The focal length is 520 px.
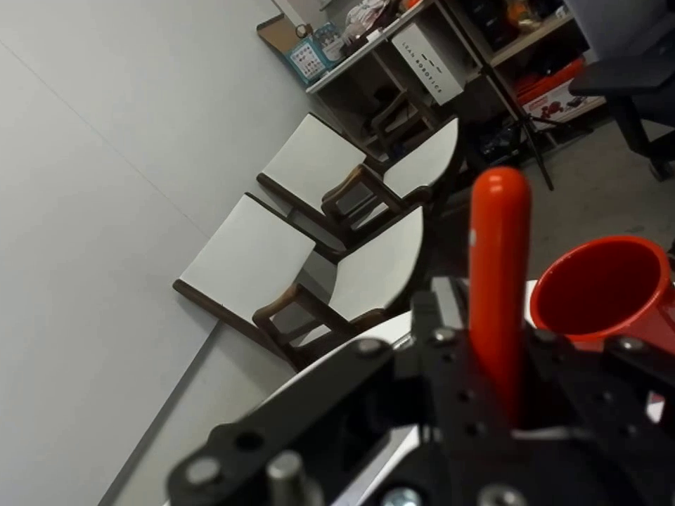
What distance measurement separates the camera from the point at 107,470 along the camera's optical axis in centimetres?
135.7

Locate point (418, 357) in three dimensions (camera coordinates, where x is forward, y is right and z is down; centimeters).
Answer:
(12.3, 1.9, 2.5)

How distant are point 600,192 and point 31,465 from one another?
1.905m

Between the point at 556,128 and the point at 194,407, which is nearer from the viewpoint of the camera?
the point at 194,407

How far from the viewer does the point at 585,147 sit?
2124mm

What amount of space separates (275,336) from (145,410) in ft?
1.346

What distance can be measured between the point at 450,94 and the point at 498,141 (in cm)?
37.4

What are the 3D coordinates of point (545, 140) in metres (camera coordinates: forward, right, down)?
(2.330, 0.956, -0.520)

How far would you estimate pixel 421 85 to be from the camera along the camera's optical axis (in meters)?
2.327

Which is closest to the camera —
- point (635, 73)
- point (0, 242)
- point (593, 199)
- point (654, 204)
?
point (635, 73)

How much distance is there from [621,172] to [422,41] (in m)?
0.924

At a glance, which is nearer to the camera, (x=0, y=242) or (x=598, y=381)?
(x=598, y=381)

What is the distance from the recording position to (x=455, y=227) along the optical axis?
2426mm

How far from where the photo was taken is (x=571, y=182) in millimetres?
1999

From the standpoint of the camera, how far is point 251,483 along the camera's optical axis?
0.082m

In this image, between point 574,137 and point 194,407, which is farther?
point 574,137

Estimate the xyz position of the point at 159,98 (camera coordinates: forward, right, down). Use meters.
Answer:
(1.893, -0.639, -0.558)

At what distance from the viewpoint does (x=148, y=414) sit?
1.478 meters

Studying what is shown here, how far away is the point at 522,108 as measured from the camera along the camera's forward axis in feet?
7.390

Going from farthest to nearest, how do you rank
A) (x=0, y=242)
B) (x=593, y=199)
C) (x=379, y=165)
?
(x=379, y=165) → (x=593, y=199) → (x=0, y=242)

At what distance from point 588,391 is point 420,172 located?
1.961 m

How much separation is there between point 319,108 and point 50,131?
52.34 inches

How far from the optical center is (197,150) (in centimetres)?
193.8
